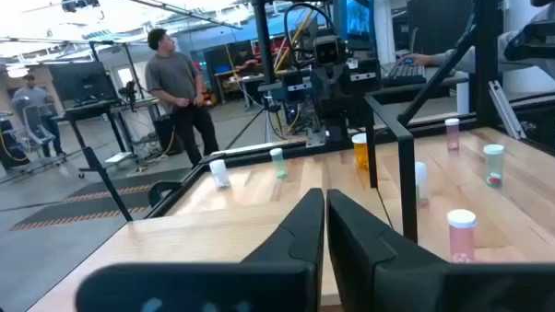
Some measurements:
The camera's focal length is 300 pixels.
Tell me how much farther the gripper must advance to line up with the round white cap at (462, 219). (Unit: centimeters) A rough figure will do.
12 centimeters from the fingertips.
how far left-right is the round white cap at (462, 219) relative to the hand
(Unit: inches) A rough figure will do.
Estimate: 5 inches right.
